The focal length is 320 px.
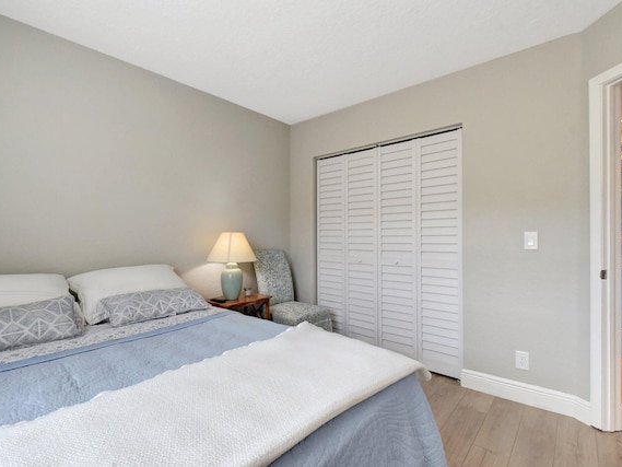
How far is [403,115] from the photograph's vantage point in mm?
2726

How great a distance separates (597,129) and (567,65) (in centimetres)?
49

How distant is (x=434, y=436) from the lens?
1191mm

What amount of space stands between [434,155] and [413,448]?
212 centimetres

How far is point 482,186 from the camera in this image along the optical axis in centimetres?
231

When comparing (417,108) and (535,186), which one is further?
(417,108)

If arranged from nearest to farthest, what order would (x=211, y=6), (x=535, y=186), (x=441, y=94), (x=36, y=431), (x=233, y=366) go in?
(x=36, y=431) → (x=233, y=366) → (x=211, y=6) → (x=535, y=186) → (x=441, y=94)

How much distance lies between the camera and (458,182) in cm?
244

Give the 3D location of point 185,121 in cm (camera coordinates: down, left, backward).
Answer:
(-94, 106, -272)

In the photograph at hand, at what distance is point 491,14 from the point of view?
1.80 m

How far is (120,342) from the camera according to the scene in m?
1.58

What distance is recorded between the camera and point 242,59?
230 cm

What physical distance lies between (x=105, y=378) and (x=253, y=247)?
83.6 inches

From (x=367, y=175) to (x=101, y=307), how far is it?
2.32m

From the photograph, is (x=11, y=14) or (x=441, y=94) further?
(x=441, y=94)

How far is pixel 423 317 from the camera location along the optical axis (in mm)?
2652

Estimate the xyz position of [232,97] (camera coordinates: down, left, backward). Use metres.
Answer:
(-1.24, 0.72, -2.95)

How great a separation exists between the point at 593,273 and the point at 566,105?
1.05 m

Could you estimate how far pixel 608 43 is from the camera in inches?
69.1

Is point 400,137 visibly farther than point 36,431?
Yes

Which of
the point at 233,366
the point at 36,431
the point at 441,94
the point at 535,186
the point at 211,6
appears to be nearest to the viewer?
the point at 36,431

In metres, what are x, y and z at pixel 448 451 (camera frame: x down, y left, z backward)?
(1.15, -0.73, -1.68)

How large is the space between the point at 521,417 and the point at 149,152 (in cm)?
317
